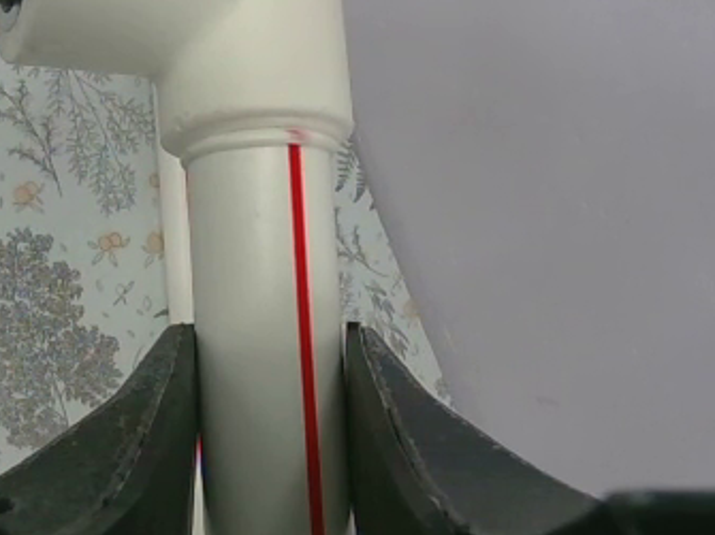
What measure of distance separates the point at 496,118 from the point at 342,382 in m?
0.49

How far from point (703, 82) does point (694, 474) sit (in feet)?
0.92

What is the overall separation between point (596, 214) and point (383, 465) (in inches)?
20.44

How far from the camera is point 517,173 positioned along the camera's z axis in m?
0.60

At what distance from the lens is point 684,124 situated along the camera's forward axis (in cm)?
51.6

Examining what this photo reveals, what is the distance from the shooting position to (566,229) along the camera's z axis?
0.60 meters

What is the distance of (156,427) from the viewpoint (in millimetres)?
97

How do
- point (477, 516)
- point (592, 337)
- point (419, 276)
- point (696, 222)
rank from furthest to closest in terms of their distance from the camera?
point (419, 276) → point (592, 337) → point (696, 222) → point (477, 516)

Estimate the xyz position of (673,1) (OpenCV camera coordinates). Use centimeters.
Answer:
(18.0, -15.3, 49.0)

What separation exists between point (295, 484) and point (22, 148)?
0.43 m

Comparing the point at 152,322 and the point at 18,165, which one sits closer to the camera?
the point at 18,165

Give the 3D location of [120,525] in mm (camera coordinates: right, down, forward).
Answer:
(-19, 21, 67)

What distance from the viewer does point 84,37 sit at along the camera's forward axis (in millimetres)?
120

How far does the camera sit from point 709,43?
0.49m

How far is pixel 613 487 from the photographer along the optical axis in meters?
0.67

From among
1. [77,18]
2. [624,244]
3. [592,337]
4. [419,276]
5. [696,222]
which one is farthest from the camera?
[419,276]

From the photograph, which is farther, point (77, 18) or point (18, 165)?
point (18, 165)

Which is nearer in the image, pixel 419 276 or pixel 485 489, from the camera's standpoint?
pixel 485 489

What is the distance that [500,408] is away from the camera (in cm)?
70.7

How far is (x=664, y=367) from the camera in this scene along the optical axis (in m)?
0.59

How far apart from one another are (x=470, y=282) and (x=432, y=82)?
0.529 ft

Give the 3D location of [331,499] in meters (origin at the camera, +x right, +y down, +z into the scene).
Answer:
(-0.004, 0.036, 0.132)
